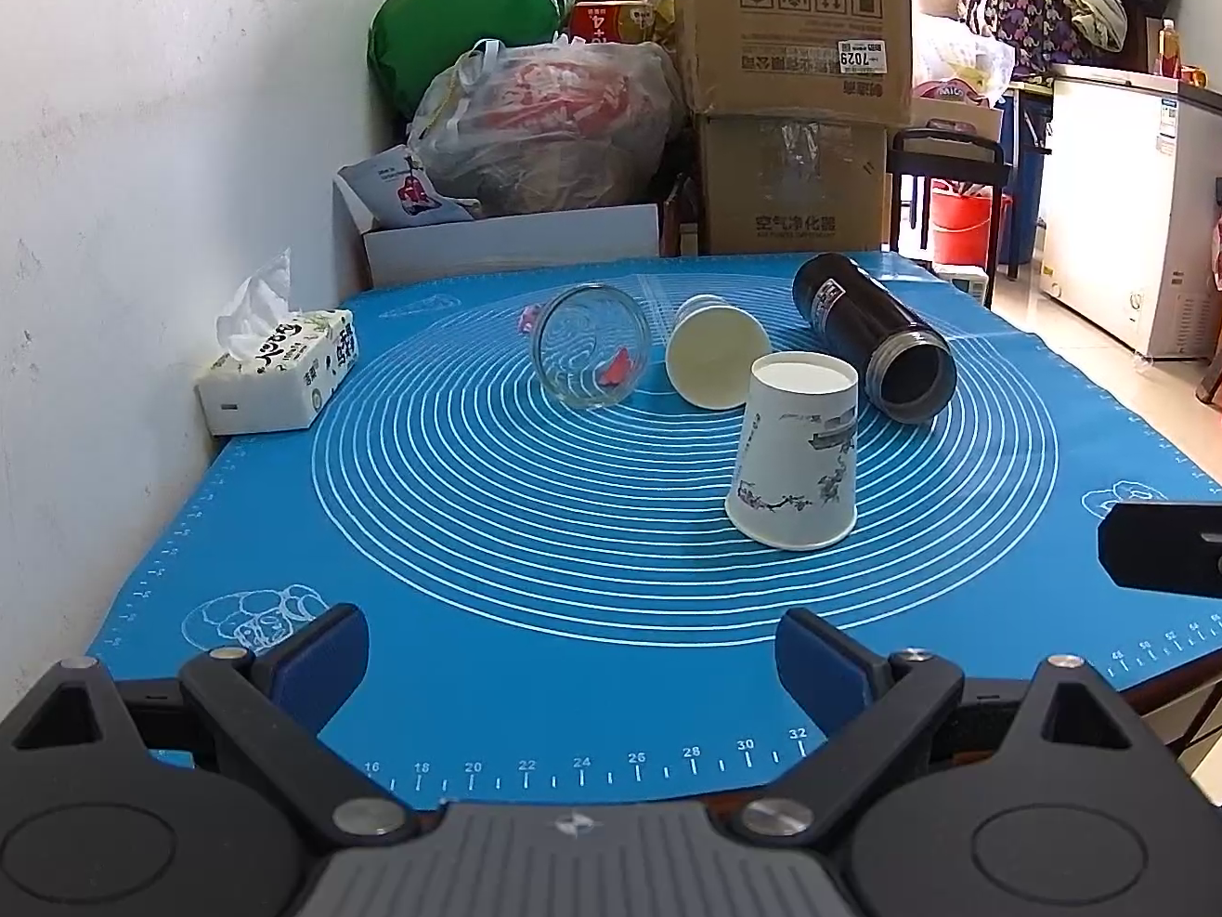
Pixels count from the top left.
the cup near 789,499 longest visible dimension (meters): 0.095
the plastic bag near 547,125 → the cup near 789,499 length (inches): 26.0
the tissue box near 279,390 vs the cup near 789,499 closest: cup
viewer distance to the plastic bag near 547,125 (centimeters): 80.0
